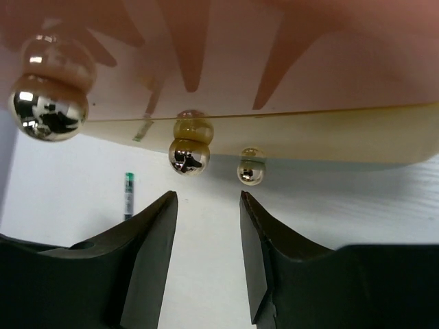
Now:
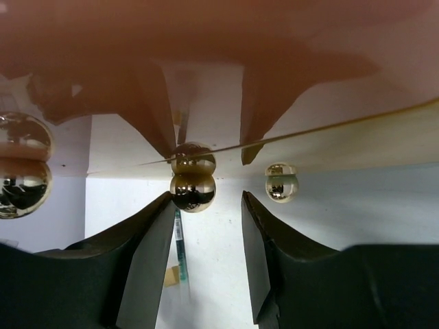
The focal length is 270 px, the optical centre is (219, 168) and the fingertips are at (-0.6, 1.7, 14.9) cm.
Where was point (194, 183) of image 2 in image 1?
[192, 150]
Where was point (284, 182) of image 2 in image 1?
[254, 167]
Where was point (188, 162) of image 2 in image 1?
[191, 128]
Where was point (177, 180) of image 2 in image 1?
[177, 145]
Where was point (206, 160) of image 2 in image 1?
[207, 129]
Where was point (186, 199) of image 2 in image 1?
[184, 165]
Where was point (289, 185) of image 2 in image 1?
[258, 171]
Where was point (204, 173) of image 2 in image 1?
[203, 143]
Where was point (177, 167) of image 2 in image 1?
[179, 132]
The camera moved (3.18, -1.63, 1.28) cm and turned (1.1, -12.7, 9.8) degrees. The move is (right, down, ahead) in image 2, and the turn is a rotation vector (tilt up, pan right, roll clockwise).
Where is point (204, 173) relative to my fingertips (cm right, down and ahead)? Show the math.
Match in image 1: (203, 143)
Lens distortion: small
With the camera's turn undone = (203, 143) rotated by (-1.1, 12.7, -9.8) degrees = (259, 146)
Shift in x = 259 - 204 = 55 px
Pixels from centre = 259 - 219 = 40 px
Depth = (focal length * move right - pixels from centre * move ahead) / shift = (270 * 3.18 - 40 * 1.28) / 55 = (858.6 - 51.2) / 55 = 807.4 / 55 = 14.7 cm
Right of the camera = (x - centre x) * depth / focal length = (204 - 219) * 14.7 / 270 = -0.8 cm
Down from the camera = (y - centre y) * depth / focal length = (173 - 168) * 14.7 / 270 = 0.3 cm
From the fingertips = (right, down, depth) - fingertips = (-0.8, 0.3, 14.7) - (-0.6, 1.7, 14.9) = (-0.2, -1.4, -0.2) cm
Would closing now pinch that exact spot? maybe
